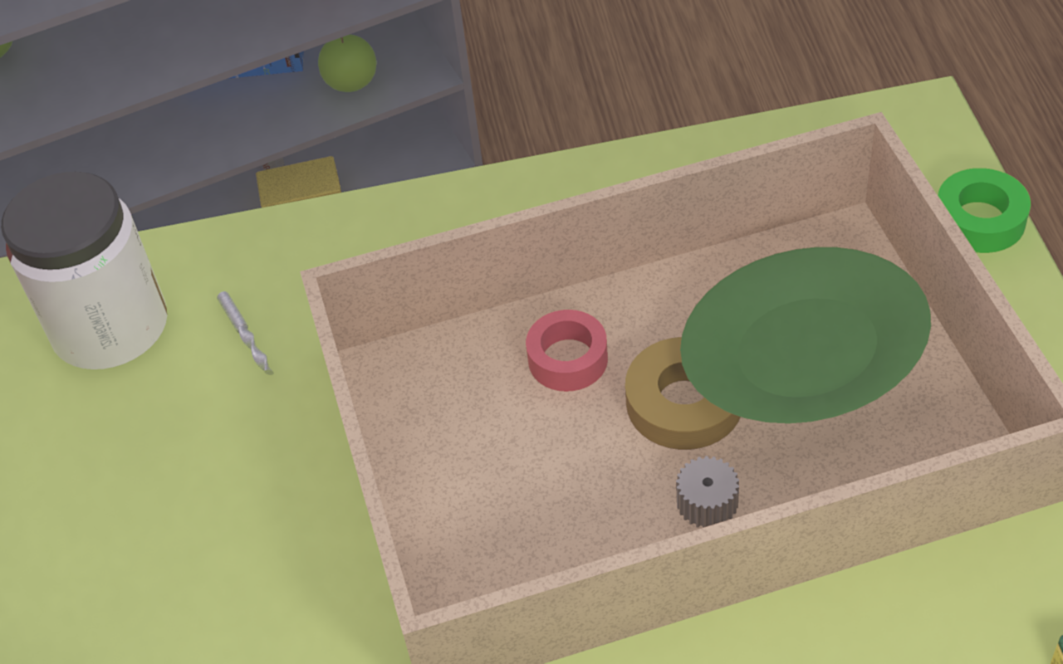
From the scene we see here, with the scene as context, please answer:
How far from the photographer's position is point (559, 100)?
87.41 inches

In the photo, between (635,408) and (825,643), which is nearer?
(825,643)

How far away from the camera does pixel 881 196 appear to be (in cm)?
102.8

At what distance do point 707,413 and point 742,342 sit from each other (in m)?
0.056

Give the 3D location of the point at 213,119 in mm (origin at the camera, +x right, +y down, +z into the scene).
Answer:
(-403, -269, 2015)

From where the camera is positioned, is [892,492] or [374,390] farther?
[374,390]

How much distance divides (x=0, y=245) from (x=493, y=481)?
115.8cm

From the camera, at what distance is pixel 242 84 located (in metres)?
2.054

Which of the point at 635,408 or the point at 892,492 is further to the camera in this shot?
the point at 635,408

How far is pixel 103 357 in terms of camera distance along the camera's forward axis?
100.7cm

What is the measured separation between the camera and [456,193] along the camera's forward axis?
1.098 metres

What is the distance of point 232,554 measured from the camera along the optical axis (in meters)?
0.926

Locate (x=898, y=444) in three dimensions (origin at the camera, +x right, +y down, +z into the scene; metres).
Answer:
(0.216, 0.066, 0.935)

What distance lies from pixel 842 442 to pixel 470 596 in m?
0.238

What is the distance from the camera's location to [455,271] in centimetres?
99.1

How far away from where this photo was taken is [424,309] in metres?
1.008

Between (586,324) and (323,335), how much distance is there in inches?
6.56
